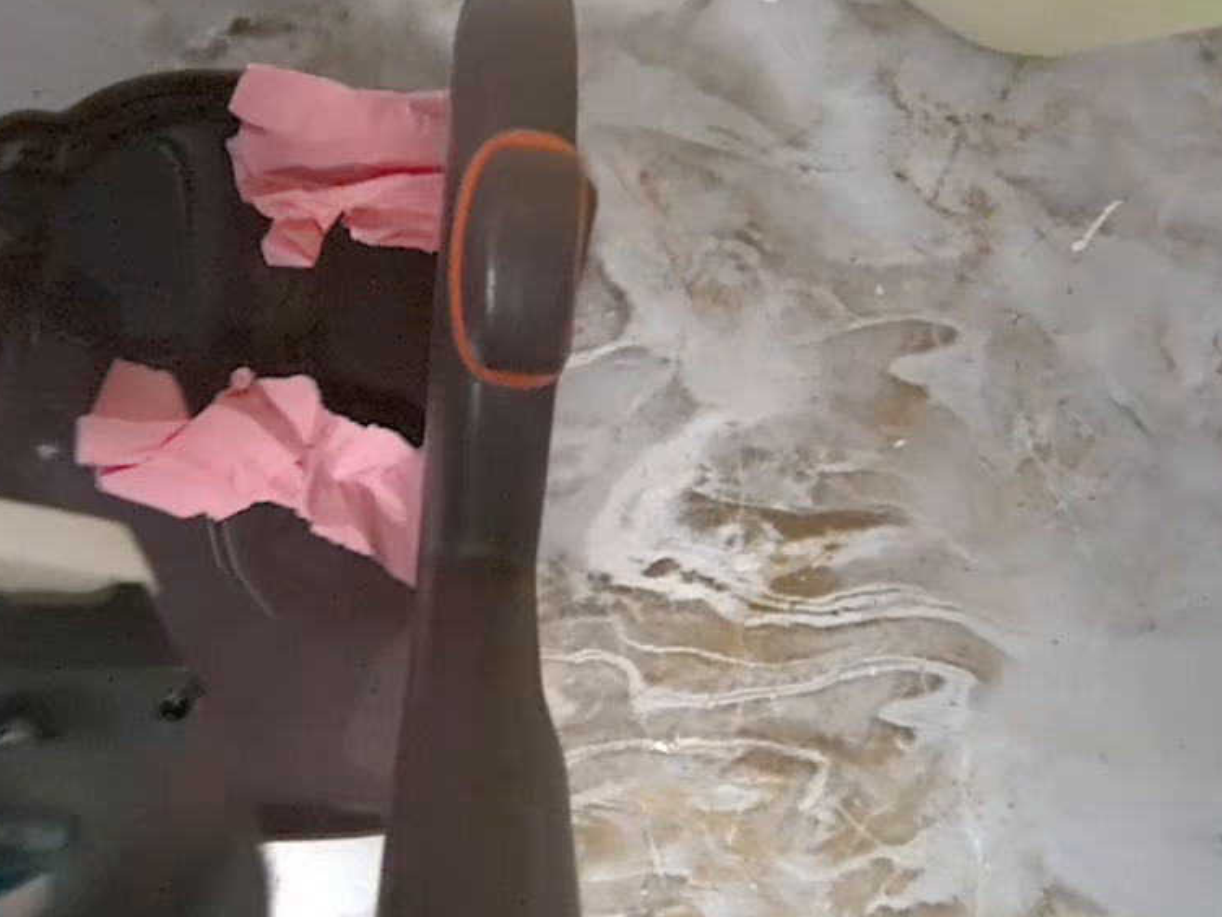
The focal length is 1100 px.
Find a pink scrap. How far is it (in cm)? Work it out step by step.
Location: (273, 451)
Edge pixels: (242, 509), (280, 378)
Apparent span = √((280 - 242)² + (509 - 378)²) = 136 px
Real span ≈ 2.8 cm
Distance from the camera = focal length × real span / apparent span = 1100 × 2.8 / 136 = 22.6 cm
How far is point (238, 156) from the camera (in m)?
0.224
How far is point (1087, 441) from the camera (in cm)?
31.4
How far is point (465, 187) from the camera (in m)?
0.143
